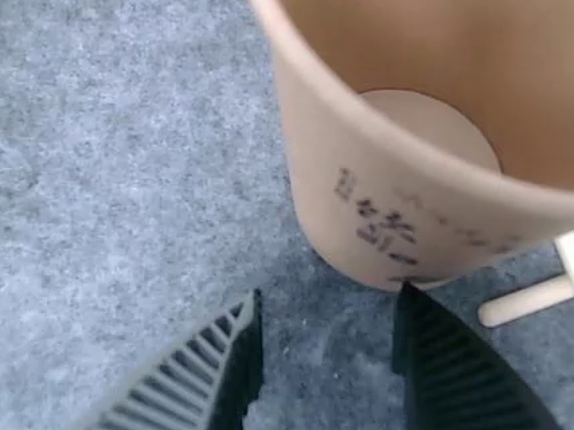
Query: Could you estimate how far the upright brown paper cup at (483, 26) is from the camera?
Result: 11.2 centimeters or so.
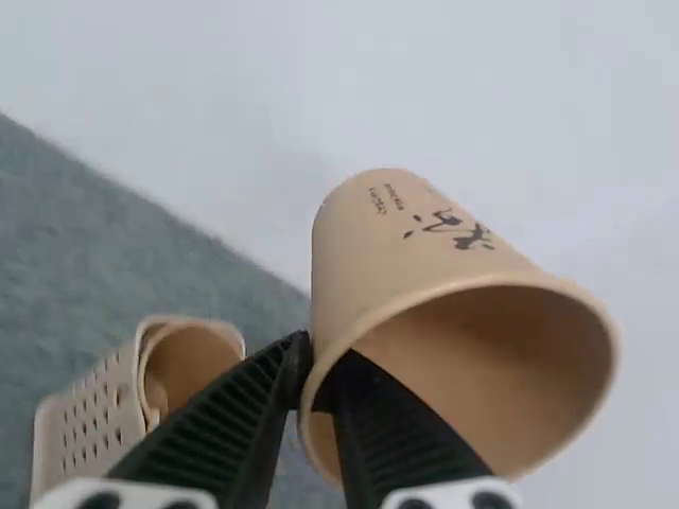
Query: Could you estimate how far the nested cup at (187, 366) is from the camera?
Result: 34.0 centimeters or so.
